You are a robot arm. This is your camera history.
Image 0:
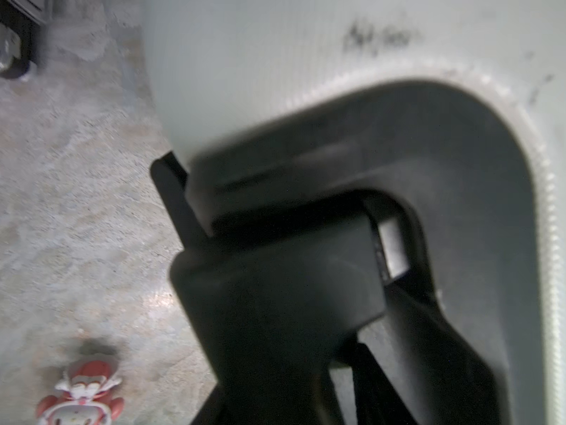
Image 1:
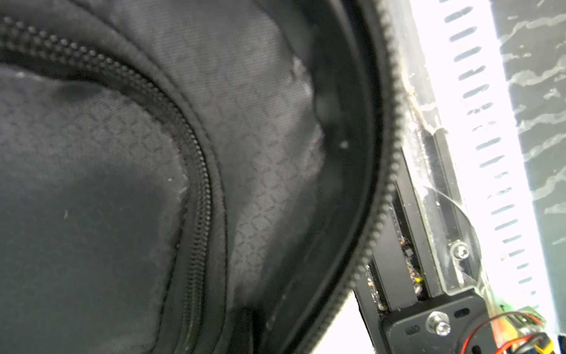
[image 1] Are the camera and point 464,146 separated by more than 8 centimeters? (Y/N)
Y
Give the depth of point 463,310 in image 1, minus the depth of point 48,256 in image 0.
-3.2 centimeters
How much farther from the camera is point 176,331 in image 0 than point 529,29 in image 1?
9.0 centimeters
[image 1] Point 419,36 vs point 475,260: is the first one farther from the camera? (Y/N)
N
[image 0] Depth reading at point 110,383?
21.9 centimeters
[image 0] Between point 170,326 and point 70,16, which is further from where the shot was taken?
Point 170,326
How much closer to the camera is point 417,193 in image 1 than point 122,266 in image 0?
5.5 centimeters
